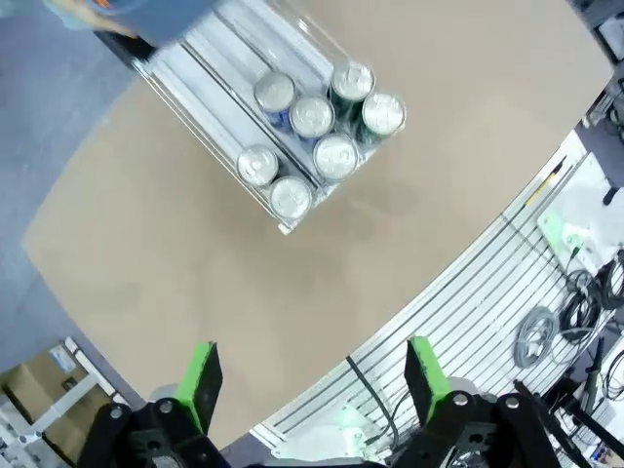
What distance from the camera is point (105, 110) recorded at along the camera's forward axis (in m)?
1.38

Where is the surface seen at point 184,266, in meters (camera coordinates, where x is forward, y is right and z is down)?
(0.555, -0.215, 0.051)

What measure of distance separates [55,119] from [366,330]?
1.79 metres

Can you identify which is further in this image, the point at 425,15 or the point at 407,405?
the point at 407,405

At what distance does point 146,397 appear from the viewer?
586mm

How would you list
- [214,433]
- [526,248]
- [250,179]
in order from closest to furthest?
1. [250,179]
2. [214,433]
3. [526,248]

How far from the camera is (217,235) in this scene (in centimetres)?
54.8

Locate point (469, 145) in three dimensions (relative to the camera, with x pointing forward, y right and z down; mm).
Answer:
(527, 256, -149)

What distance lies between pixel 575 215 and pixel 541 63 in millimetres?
344

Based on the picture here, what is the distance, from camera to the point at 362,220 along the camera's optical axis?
1.785 feet

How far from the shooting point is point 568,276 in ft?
2.19

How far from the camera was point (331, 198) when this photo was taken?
54.0 cm

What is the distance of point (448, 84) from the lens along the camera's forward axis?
1.685 feet

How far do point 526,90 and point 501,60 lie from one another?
2.71 inches

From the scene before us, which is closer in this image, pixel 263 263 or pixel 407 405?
pixel 263 263

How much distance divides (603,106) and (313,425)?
75.12 inches

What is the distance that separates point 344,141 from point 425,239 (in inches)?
9.58

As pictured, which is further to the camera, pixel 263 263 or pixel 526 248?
pixel 526 248

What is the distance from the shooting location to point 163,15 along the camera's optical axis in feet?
0.81

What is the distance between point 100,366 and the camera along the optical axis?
150.6cm

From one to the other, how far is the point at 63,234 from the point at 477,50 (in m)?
0.83

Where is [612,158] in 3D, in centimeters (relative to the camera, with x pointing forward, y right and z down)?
(138.9, 164.5, -42.9)

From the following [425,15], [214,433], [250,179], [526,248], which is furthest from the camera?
[526,248]
